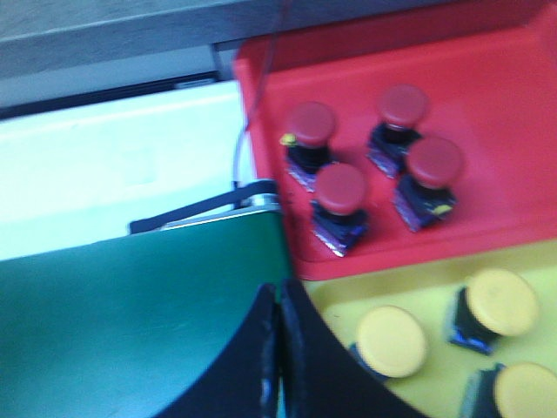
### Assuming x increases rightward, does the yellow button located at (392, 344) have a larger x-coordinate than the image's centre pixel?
Yes.

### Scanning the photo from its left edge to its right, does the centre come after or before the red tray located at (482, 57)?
Before.

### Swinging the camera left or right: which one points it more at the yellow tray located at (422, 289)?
Right.

